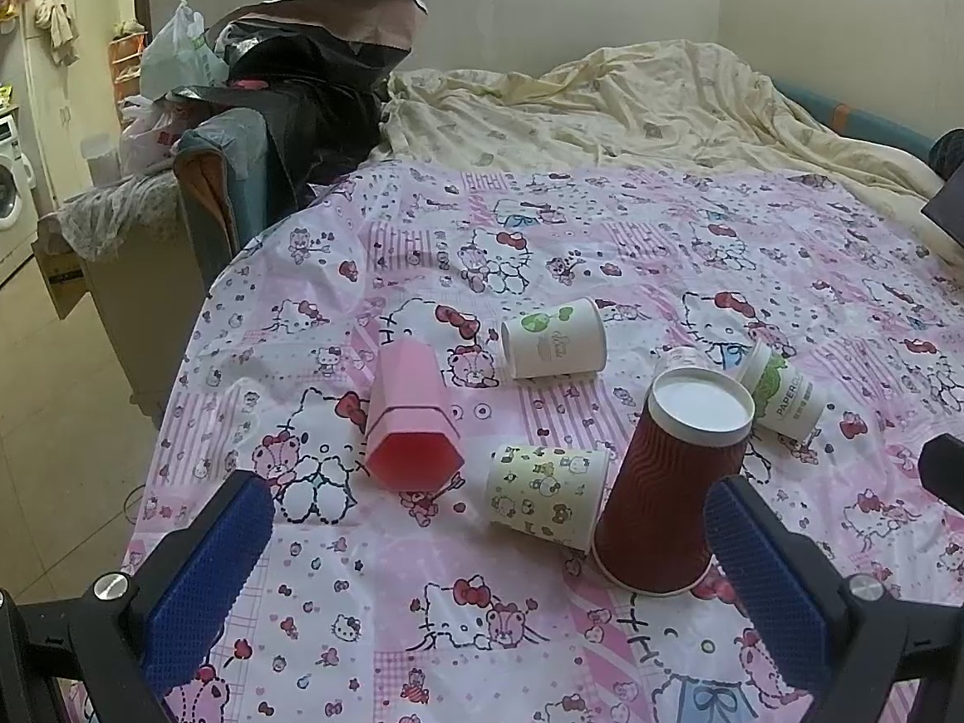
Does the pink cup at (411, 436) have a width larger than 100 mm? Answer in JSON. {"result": false}
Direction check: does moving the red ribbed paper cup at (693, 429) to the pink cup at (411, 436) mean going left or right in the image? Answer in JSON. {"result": "left"}
